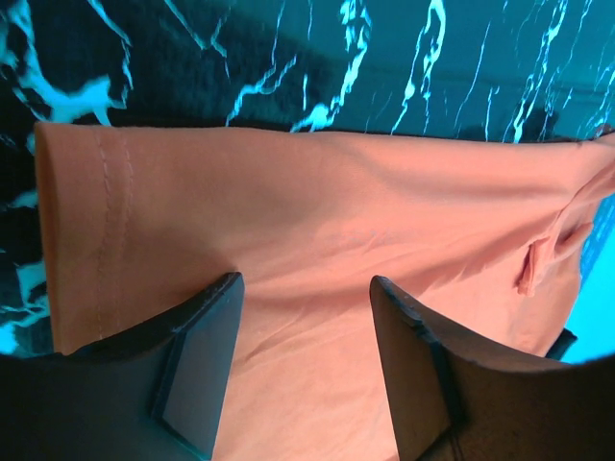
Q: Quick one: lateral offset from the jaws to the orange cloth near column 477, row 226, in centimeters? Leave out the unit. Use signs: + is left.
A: -12.5
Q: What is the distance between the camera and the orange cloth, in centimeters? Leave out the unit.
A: 27.4
